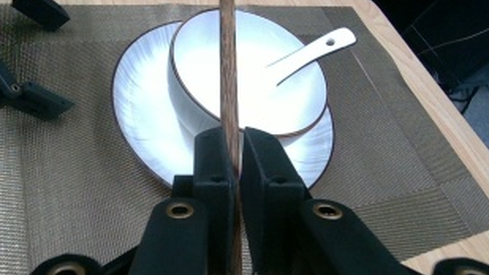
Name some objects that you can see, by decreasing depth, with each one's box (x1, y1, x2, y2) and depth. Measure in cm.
1. white plate: [112, 22, 334, 186]; 27.1 cm
2. white ceramic spoon: [261, 27, 356, 89]; 25.9 cm
3. white bowl: [168, 9, 328, 136]; 25.4 cm

